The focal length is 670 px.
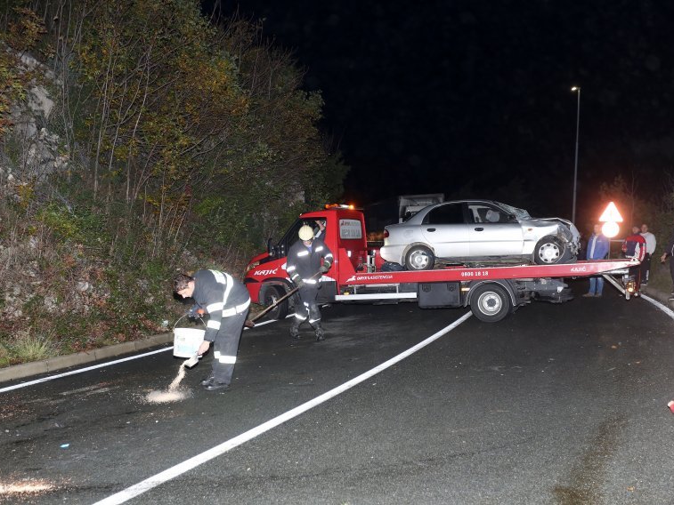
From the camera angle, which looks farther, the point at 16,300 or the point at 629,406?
the point at 16,300

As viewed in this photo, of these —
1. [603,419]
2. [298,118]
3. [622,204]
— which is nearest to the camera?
[603,419]

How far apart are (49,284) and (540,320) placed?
8.49 m

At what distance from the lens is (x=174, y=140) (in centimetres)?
1445

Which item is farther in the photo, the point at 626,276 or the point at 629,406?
the point at 626,276

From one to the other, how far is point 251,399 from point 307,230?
409 cm

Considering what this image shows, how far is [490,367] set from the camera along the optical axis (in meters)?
8.29

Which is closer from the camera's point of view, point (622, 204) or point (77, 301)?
point (77, 301)

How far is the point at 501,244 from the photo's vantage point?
12.3 m

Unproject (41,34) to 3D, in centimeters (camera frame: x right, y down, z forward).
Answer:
(-647, -479, 1478)

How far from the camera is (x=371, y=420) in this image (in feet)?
19.9

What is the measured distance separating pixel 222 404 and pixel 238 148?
11631mm

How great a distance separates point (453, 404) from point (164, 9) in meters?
10.6

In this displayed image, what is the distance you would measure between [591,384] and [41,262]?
27.1 feet

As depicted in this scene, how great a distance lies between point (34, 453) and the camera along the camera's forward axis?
539 cm

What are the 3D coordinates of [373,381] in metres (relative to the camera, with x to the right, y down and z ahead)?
(0.41, 1.47, 7.65)

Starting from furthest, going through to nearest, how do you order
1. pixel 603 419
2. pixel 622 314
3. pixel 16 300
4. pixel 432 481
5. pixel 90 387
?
pixel 622 314
pixel 16 300
pixel 90 387
pixel 603 419
pixel 432 481

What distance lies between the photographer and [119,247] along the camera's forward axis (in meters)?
12.9

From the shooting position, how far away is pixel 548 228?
12020mm

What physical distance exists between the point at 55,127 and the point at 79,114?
560mm

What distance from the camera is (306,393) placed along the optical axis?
282 inches

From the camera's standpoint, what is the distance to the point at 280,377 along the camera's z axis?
8013 mm

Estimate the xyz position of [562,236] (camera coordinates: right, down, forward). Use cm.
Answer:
(402, -28, 1199)
